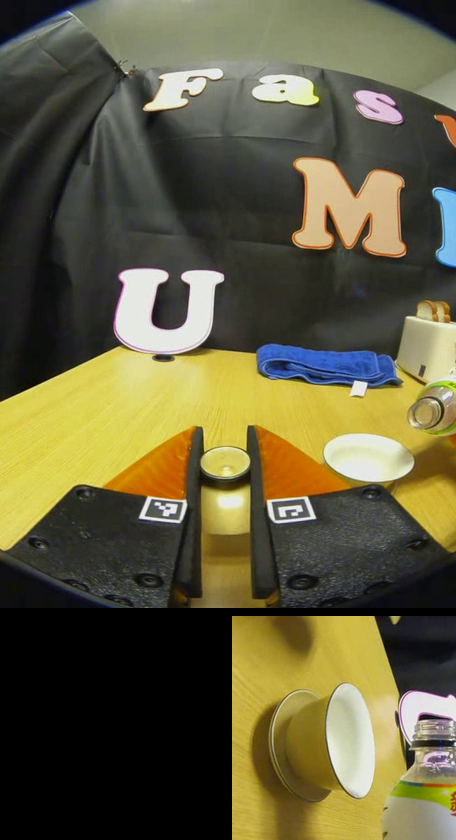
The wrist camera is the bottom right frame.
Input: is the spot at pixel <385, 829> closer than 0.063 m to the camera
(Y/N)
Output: N
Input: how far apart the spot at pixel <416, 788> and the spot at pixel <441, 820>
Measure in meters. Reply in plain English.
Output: The vector from the spot at pixel <416, 788> to the spot at pixel <441, 820> has a length of 0.020 m.
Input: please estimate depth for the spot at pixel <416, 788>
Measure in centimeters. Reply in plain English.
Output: The camera sees the spot at pixel <416, 788> at a depth of 9.1 cm.
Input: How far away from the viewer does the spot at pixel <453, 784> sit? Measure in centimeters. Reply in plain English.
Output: Relative to the camera, the spot at pixel <453, 784> sits at a depth of 8.7 cm.
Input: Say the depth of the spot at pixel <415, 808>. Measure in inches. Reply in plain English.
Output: The camera is separated from the spot at pixel <415, 808> by 3.4 in.
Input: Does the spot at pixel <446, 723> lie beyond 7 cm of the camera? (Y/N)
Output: Y
